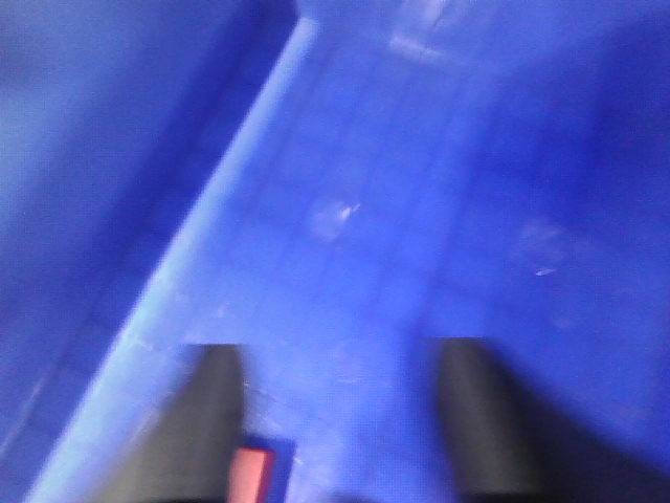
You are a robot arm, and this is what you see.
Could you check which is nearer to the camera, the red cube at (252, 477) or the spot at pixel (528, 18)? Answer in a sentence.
Depth-wise, of the red cube at (252, 477) and the spot at pixel (528, 18), the nearer is the red cube at (252, 477).

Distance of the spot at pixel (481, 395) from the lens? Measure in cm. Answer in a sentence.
Measured from the camera, the spot at pixel (481, 395) is 9.5 cm away.

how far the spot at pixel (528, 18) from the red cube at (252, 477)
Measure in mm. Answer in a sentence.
The distance of the spot at pixel (528, 18) from the red cube at (252, 477) is about 294 mm.

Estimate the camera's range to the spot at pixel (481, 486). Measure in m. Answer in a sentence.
Relative to the camera, the spot at pixel (481, 486) sits at a depth of 0.083 m.

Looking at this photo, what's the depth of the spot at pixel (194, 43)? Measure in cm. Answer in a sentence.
The depth of the spot at pixel (194, 43) is 29.9 cm.

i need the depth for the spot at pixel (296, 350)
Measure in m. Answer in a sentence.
The distance from the camera to the spot at pixel (296, 350) is 0.307 m.

